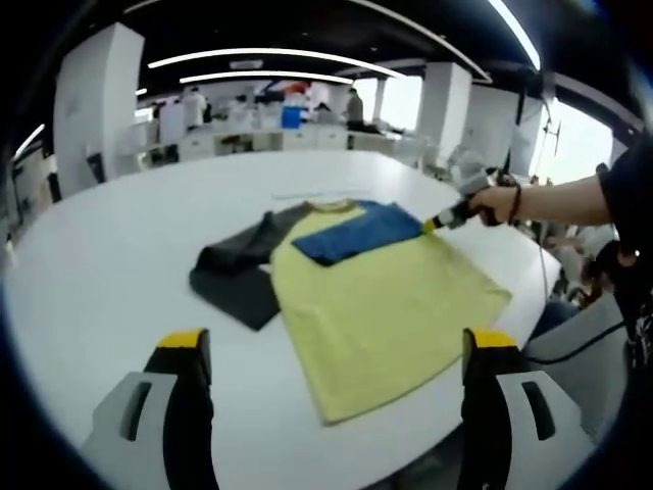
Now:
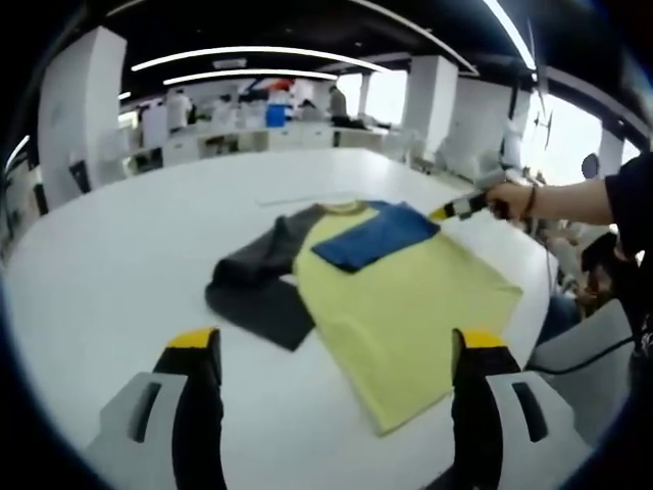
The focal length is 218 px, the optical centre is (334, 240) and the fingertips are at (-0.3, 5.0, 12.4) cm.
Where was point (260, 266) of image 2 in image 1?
[240, 255]
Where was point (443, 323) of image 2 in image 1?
[419, 320]
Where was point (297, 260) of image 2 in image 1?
[275, 252]
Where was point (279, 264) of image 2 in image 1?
[258, 254]
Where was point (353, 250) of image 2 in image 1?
[332, 245]
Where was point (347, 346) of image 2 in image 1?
[308, 333]
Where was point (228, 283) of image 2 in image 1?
[209, 268]
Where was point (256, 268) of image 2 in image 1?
[236, 257]
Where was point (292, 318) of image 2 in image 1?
[261, 302]
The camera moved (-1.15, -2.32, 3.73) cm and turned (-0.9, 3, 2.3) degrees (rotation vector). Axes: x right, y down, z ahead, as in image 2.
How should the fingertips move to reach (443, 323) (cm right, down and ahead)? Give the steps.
Match in image 1: (419, 320)
Lens distortion: too large to triangulate
Depth by eye ≈ 25.6 cm
Right of the camera ≈ 14.9 cm
Down from the camera ≈ 11.4 cm
From the fingertips = (right, down, depth) − fingertips = (14.9, 11.4, 25.6) − (-0.3, 5.0, 12.4) = (15.2, 6.4, 13.2) cm
Would closing now pinch that exact spot? no
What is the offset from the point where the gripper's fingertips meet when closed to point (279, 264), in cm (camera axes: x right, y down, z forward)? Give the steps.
Match in image 1: (258, 254)
Lens distortion: too large to triangulate
Depth by eye ≈ 30.6 cm
Right of the camera ≈ -8.0 cm
Down from the camera ≈ 3.5 cm
From the fingertips = (right, down, depth) − fingertips = (-8.0, 3.5, 30.6) − (-0.3, 5.0, 12.4) = (-7.7, -1.5, 18.2) cm
Would closing now pinch that exact spot? no
